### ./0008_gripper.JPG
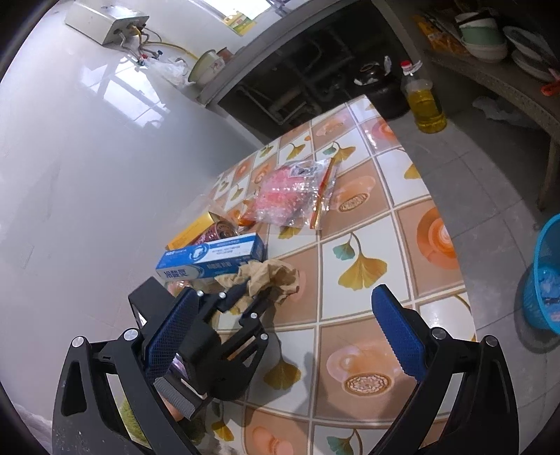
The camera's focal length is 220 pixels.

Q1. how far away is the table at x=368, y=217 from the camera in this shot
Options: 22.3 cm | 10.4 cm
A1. 22.3 cm

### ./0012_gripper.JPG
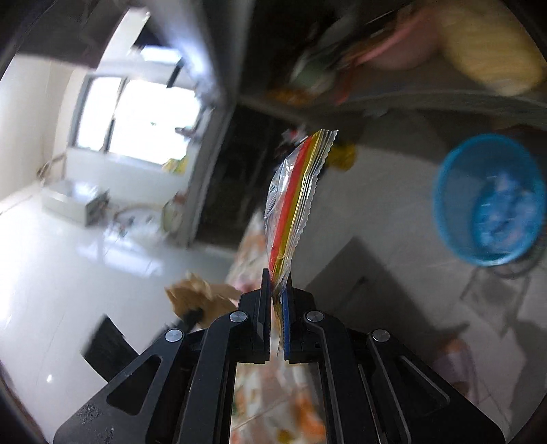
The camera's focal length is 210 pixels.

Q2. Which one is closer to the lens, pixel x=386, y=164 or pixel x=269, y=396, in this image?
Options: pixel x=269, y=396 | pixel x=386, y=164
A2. pixel x=269, y=396

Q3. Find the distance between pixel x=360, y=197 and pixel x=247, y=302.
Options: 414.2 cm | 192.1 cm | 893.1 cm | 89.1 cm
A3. 89.1 cm

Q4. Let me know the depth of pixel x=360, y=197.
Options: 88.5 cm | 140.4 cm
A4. 88.5 cm

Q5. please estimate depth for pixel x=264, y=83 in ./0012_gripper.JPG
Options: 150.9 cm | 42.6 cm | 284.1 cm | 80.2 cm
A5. 80.2 cm

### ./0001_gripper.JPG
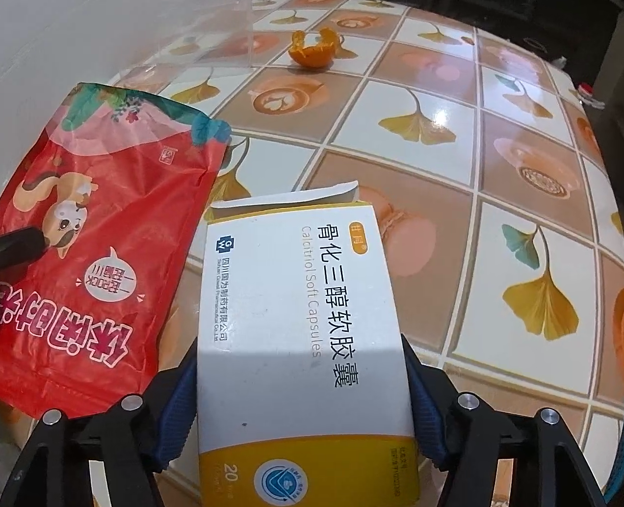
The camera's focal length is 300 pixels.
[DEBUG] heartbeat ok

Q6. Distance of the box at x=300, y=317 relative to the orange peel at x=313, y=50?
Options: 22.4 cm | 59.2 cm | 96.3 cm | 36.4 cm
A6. 22.4 cm

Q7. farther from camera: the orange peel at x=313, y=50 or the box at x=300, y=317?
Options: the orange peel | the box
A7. the orange peel

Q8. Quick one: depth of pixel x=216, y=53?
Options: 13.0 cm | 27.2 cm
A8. 27.2 cm

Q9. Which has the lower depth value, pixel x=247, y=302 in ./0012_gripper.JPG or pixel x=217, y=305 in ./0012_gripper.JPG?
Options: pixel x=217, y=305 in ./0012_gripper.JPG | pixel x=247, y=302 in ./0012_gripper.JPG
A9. pixel x=247, y=302 in ./0012_gripper.JPG

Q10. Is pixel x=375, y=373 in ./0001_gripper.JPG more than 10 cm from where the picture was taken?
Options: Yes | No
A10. No

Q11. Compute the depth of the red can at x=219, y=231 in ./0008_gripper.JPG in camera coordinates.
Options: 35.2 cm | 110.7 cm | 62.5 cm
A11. 35.2 cm

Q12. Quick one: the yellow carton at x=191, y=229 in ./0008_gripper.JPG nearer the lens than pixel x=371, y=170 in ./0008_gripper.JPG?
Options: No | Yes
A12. No

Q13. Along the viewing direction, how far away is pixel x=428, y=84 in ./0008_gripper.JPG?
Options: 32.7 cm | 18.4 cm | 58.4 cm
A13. 58.4 cm

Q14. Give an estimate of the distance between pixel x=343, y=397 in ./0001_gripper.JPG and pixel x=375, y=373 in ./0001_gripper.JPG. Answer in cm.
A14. 1.2 cm.

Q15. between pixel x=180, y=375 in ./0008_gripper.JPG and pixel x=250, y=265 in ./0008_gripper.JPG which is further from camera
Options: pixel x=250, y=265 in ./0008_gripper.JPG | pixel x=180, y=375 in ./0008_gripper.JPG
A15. pixel x=250, y=265 in ./0008_gripper.JPG

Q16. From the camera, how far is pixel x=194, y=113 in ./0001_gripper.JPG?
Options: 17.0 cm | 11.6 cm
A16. 17.0 cm

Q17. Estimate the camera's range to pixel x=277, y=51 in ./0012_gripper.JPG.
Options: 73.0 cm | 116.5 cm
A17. 73.0 cm

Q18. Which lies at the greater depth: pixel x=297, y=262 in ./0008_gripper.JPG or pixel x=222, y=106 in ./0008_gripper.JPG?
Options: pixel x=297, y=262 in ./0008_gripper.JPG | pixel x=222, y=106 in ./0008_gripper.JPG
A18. pixel x=222, y=106 in ./0008_gripper.JPG

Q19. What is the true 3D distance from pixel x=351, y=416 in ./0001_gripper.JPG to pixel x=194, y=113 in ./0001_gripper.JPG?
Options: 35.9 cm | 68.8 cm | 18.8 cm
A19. 18.8 cm

